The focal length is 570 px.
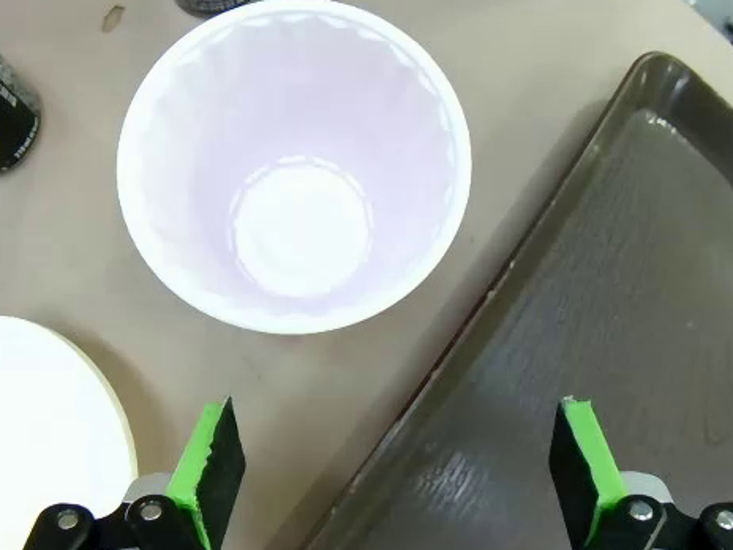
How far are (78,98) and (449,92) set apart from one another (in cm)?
19.9

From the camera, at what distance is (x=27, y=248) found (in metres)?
0.24

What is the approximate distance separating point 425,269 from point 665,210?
0.623ft

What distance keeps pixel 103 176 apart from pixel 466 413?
0.660 feet

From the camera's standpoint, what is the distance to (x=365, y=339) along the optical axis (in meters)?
0.25

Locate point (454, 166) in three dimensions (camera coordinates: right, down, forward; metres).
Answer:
(0.024, -0.030, 0.156)

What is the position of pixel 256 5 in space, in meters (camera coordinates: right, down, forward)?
(-0.033, -0.080, 0.156)

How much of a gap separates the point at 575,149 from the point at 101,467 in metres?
0.26

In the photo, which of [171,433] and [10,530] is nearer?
[10,530]

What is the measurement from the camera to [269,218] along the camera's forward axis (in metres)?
0.25

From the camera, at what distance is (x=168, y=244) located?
0.16 metres

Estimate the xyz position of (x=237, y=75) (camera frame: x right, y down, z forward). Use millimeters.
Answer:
(-42, -64, 175)

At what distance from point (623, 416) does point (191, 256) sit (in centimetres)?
21.0

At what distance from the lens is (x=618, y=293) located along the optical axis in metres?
0.26

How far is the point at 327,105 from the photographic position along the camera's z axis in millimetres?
205

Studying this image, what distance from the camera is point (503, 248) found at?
0.26m

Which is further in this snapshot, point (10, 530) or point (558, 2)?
point (558, 2)

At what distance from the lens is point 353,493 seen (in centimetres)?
21.5

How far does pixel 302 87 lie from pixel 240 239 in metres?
0.08

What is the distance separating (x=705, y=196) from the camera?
0.908 ft

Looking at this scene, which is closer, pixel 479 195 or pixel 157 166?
pixel 157 166
